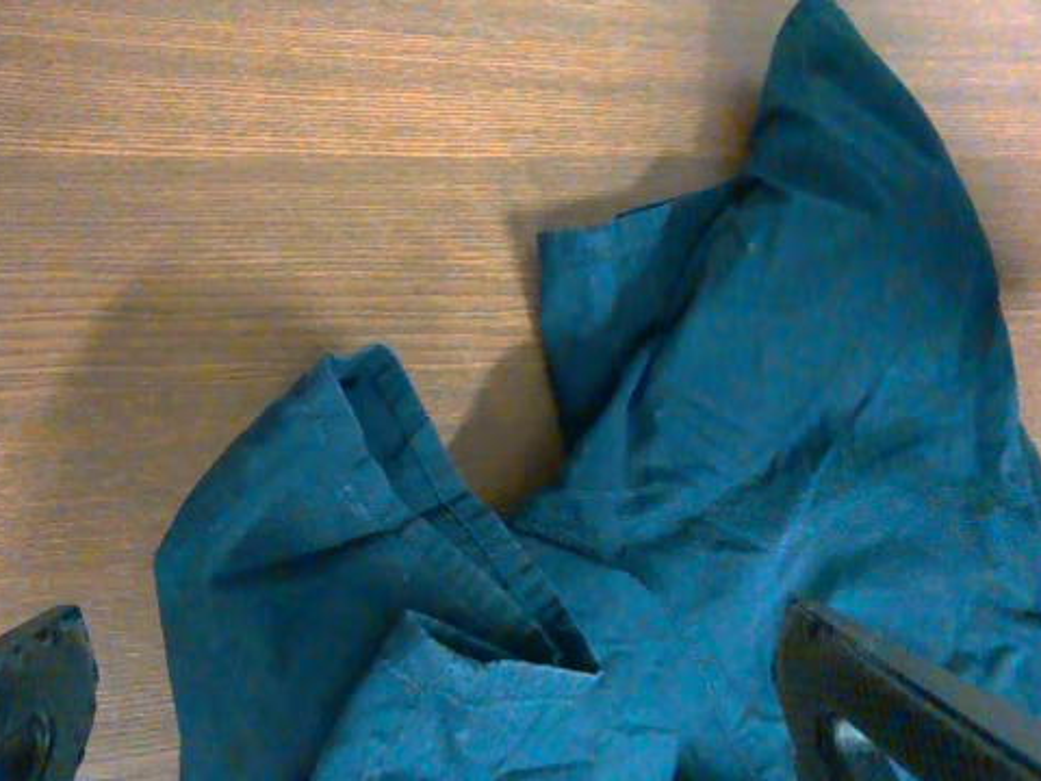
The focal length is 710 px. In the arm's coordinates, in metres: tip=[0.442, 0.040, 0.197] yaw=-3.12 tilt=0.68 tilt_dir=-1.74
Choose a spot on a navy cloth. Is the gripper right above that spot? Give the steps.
Navy cloth: pixel (417, 638)
Going straight down, the gripper lands at: (367, 582)
Offset right in the picture ≈ 0.010 m
Offset up in the picture ≈ -0.011 m
Picture right, in the arm's axes = (cos(yaw), sin(yaw)) = (cos(-3.12), sin(-3.12)) = (-1.000, -0.022)
Picture up, in the arm's axes = (-sin(yaw), cos(yaw)) = (0.022, -1.000)
Move = offset right · picture right + offset up · picture up = 0.010 · (-1.000, -0.022) + (-0.011) · (0.022, -1.000) = (-0.010, 0.011) m
Goal = tip + move = (0.442, 0.040) + (-0.010, 0.011) = (0.432, 0.051) m
Distance to move = √((-0.010)² + 0.011²) = 0.015 m
Lined up (within 0.02 m)? 0.015 < 0.02, so yes
